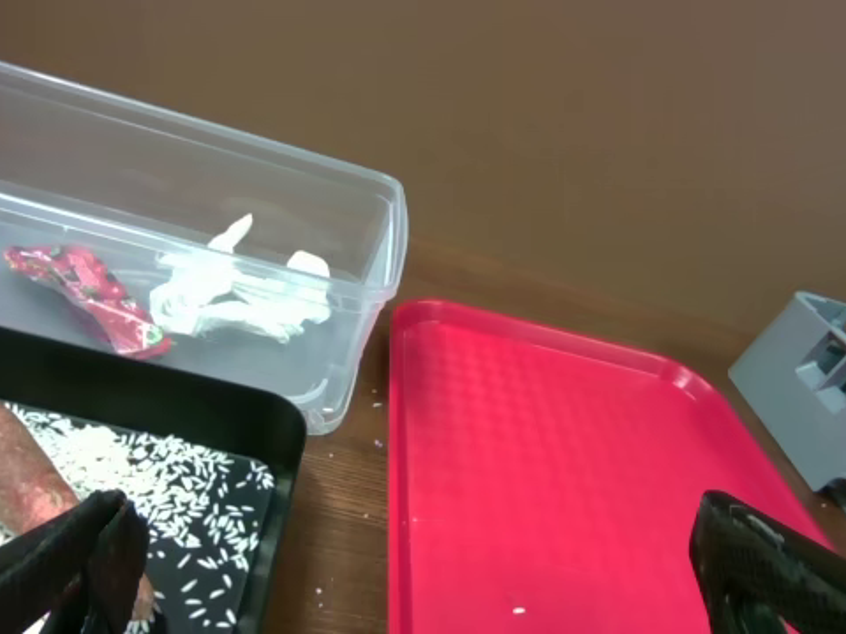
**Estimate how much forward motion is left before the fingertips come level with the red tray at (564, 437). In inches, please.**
I'd say 10 in.

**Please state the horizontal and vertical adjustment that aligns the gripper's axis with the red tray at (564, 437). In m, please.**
Shift 0.10 m to the right and 0.18 m down.

